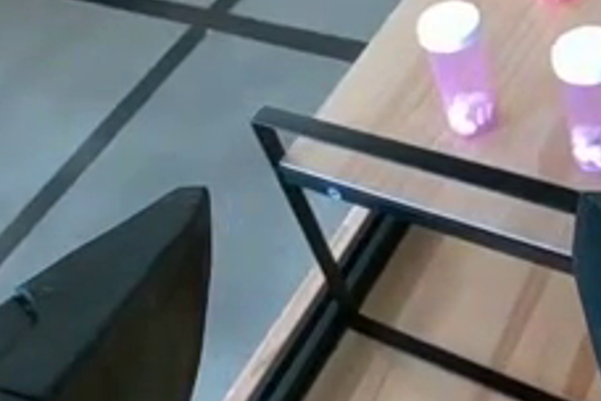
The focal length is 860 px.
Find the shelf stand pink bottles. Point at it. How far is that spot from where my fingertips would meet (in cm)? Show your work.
Where the fingertips would meet: pixel (411, 233), depth ≈ 11.0 cm
Shelf stand pink bottles: pixel (457, 69), depth ≈ 36.5 cm
Ahead = object depth − fingertip depth = 36.5 − 11.0 = 25.5 cm
Right of the fingertips ≈ 4.3 cm
Down from the fingertips ≈ -2.5 cm
Distance = √(ahead² + right² + down²) = √(25.5² + 4.3² + (-2.5)²) = 26.0 cm
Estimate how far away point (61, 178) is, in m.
2.05
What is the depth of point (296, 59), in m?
2.12
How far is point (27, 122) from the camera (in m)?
2.26
